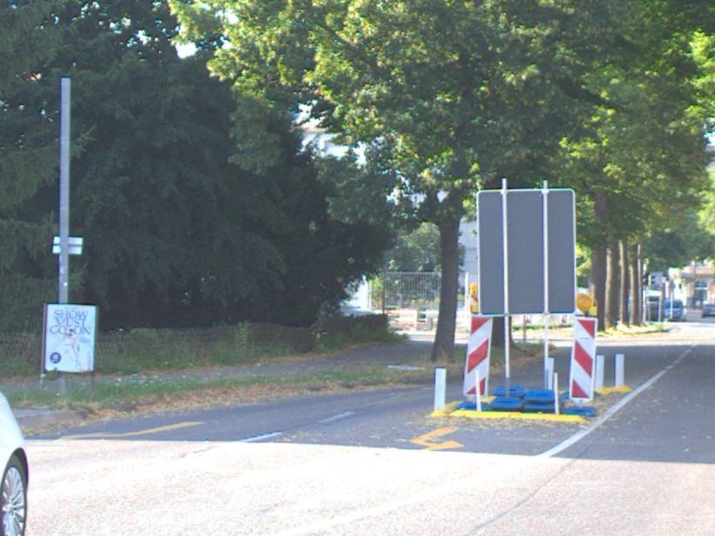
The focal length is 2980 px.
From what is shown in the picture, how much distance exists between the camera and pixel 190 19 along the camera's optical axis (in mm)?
67061

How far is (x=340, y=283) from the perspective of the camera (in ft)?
241

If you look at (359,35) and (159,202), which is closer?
(359,35)

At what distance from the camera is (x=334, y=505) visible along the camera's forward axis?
21.6m

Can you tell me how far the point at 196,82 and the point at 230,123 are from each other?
129cm

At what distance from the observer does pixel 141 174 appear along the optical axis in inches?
2568

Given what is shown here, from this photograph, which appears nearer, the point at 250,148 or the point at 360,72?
the point at 360,72

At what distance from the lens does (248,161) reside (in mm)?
67291

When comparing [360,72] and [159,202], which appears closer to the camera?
[360,72]

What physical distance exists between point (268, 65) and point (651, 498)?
114ft

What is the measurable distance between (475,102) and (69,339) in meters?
12.5

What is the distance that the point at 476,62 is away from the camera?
183 feet

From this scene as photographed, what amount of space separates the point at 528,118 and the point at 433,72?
1955mm

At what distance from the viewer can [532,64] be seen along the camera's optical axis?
54974 mm

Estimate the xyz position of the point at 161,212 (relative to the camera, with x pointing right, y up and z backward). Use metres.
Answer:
(-4.36, 1.23, -66.05)

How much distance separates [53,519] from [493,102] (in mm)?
36474

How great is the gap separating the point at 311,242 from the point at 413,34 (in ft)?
61.0

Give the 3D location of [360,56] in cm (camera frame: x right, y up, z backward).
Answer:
(6, 413, -5881)

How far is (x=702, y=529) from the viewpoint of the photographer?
21.0 meters

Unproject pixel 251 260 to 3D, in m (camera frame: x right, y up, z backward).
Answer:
(-2.40, 0.18, -67.28)

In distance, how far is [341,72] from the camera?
58574 mm
